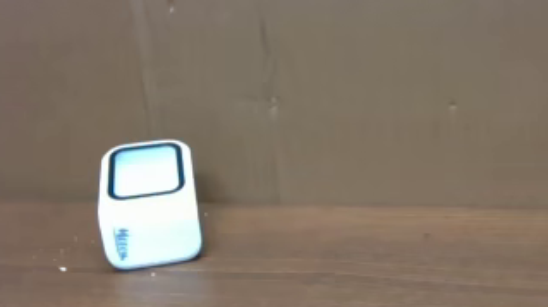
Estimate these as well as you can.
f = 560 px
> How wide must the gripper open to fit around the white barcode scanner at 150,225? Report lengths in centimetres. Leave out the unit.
8.6
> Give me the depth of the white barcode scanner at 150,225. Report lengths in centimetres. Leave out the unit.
51.1
